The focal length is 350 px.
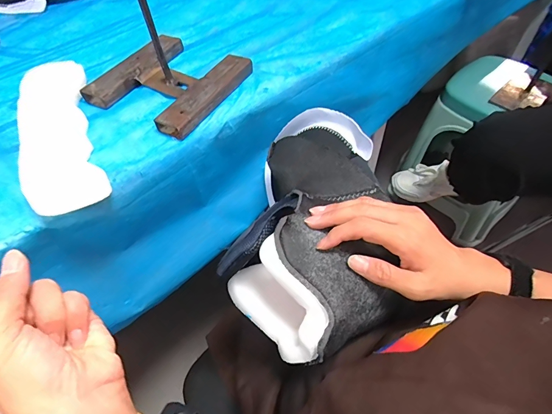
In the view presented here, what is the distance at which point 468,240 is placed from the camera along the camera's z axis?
1.159m

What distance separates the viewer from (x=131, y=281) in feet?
1.541

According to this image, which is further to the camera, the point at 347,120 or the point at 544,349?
the point at 347,120

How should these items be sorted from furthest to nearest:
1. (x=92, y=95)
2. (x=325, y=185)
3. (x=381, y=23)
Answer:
(x=381, y=23) > (x=92, y=95) > (x=325, y=185)

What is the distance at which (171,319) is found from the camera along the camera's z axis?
1.035 meters

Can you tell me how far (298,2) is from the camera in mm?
622

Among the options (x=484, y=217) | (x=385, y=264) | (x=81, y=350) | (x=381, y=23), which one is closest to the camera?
(x=81, y=350)

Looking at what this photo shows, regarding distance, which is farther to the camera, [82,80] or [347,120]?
[82,80]

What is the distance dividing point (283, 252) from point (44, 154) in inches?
11.81

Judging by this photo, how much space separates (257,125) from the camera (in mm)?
486

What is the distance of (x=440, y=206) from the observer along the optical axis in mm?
1118

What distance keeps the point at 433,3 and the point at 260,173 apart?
439 millimetres

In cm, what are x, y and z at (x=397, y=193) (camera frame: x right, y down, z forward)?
(39.6, -4.5, 112.8)

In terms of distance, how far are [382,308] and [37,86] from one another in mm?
499

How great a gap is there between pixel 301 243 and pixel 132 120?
0.931 feet

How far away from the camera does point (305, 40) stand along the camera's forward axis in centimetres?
55.1

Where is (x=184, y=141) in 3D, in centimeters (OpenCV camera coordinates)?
(-10.9, -7.9, 41.9)

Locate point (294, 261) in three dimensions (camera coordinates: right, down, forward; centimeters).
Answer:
(1.7, 4.8, 30.8)

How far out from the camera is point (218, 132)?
43.8 centimetres

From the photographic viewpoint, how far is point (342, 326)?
0.306m

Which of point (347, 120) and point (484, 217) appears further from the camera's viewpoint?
point (484, 217)

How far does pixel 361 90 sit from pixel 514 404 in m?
0.499

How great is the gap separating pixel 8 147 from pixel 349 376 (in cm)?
45.6
